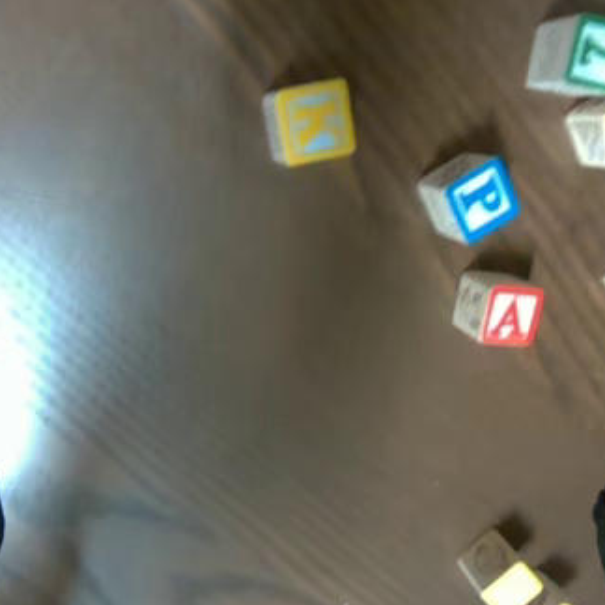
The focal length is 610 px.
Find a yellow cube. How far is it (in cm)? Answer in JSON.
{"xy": [309, 109], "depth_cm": 24.7}
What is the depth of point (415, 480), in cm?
34.7
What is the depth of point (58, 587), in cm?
31.5
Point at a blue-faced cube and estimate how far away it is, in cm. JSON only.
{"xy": [465, 191], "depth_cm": 27.3}
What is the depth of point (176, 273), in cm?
28.4
